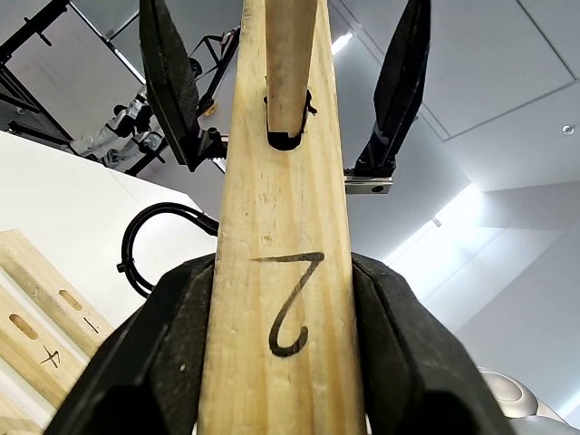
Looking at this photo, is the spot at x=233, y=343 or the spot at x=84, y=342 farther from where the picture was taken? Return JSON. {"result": "spot at x=84, y=342"}
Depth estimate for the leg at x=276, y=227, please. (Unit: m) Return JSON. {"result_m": 0.086}
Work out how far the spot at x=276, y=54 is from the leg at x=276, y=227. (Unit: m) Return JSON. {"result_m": 0.049}
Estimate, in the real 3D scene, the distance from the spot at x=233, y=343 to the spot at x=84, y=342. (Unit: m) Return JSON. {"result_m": 0.331}
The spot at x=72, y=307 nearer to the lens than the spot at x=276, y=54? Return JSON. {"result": false}
